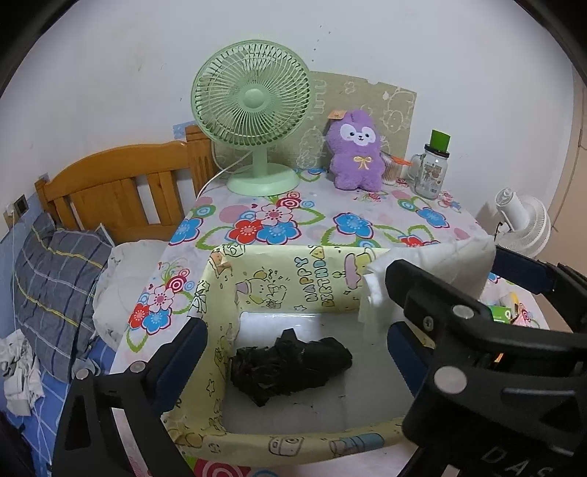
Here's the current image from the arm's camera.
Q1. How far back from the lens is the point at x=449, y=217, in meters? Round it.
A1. 0.46 meters

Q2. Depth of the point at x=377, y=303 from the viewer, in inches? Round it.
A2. 4 inches

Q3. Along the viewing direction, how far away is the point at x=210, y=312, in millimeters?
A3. 157 millimeters

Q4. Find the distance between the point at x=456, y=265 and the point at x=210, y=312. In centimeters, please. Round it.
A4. 16 centimeters

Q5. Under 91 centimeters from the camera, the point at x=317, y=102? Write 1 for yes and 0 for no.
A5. 1

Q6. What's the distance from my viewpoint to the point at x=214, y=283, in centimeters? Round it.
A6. 17 centimeters

